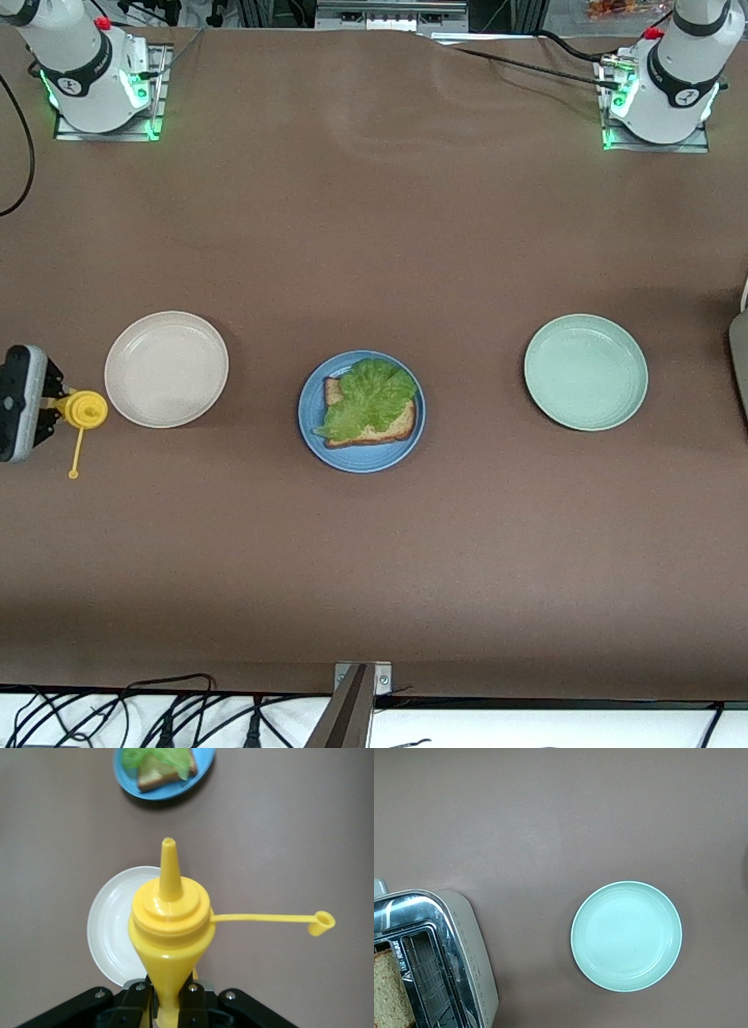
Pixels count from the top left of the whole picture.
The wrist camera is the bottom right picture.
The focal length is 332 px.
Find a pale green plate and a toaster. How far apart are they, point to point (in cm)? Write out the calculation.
Pale green plate: pixel (626, 936), depth ≈ 60.2 cm
Toaster: pixel (476, 969), depth ≈ 47.7 cm
Gap across the image ≈ 25.4 cm
Depth gap = 60.2 − 47.7 = 12.5 cm
Straight-line distance = √(gap across the image² + depth gap²) = √(25.4² + 12.5²) = 28.3 cm
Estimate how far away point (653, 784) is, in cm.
57.7
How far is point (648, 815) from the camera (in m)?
0.583
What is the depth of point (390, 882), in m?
0.594
